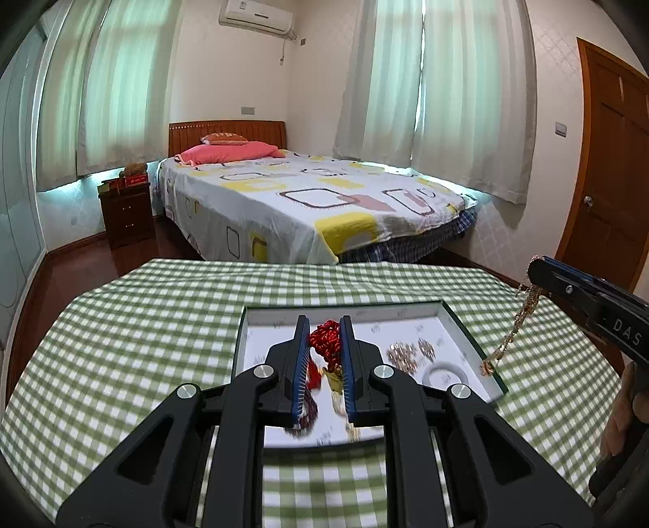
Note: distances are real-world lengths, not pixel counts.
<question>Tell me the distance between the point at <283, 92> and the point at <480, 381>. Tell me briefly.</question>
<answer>Roughly 3.10 m in a straight line.</answer>
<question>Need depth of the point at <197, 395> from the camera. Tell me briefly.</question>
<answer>Somewhere near 0.06 m.</answer>
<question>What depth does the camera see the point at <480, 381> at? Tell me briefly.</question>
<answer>0.27 m or so.</answer>
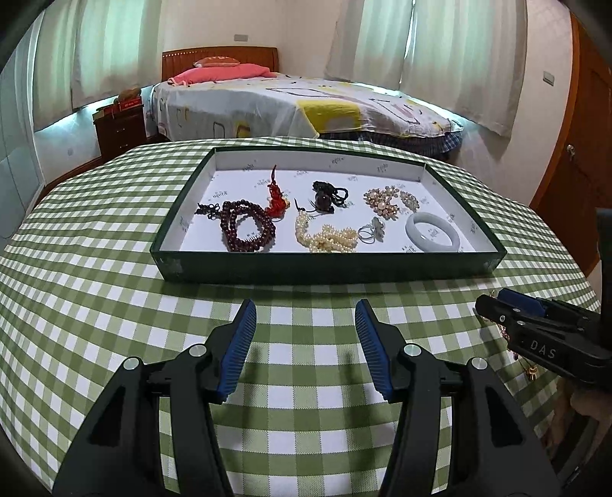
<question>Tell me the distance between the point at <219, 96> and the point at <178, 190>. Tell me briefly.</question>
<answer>Roughly 0.63 m in a straight line.</answer>
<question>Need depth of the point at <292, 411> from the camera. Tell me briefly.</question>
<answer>Somewhere near 0.11 m.</answer>
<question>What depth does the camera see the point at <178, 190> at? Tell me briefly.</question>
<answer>0.26 m or so.</answer>
